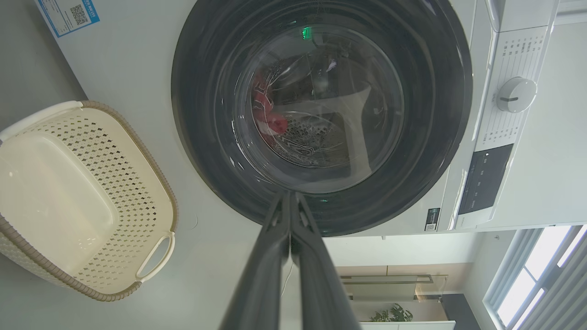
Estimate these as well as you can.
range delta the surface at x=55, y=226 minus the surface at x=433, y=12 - 12.6 centimeters.
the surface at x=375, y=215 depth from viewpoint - 37.1 centimeters.
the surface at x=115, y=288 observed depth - 31.6 centimeters.
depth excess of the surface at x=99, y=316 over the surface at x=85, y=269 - 8.6 centimeters.
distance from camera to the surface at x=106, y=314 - 43.9 centimeters.
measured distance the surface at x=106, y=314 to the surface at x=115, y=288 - 21.6 centimeters.
